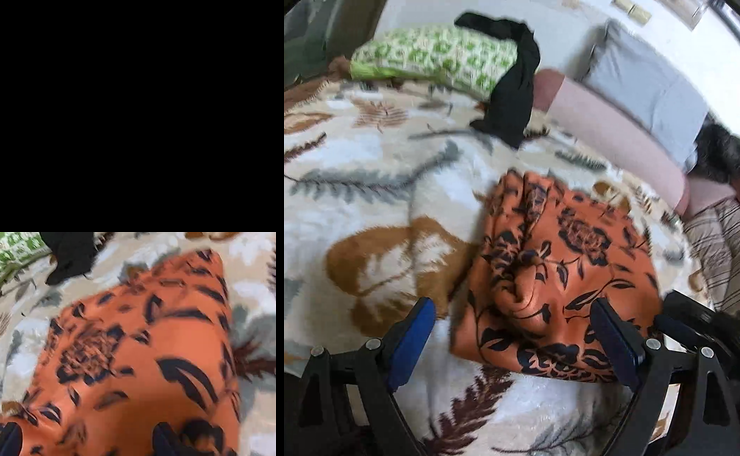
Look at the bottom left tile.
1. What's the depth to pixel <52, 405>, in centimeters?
18.6 cm.
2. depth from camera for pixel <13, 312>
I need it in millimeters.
478 mm.
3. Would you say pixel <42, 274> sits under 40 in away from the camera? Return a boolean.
True
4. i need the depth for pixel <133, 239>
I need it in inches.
17.1 in.
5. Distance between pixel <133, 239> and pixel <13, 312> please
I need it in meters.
0.332 m.
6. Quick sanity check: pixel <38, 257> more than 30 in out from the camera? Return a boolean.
False
